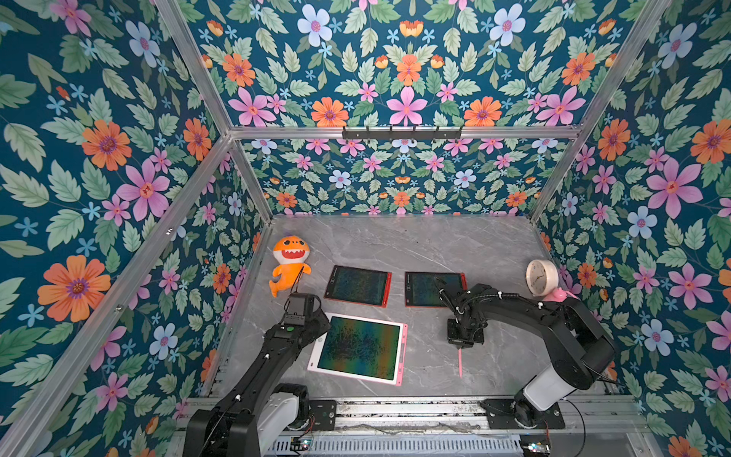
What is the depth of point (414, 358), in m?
0.85
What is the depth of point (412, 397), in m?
0.78
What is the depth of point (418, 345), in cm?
87.7
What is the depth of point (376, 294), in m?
0.99
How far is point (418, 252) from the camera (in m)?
1.11
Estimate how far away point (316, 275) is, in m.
1.04
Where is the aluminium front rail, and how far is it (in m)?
(353, 414), 0.767 m
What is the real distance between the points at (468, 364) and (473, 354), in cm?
3.9
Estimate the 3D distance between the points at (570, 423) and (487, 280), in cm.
46.4
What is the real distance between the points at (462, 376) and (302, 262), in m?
0.66
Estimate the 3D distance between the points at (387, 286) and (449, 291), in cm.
30.6
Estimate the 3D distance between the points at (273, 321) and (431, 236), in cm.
67.1
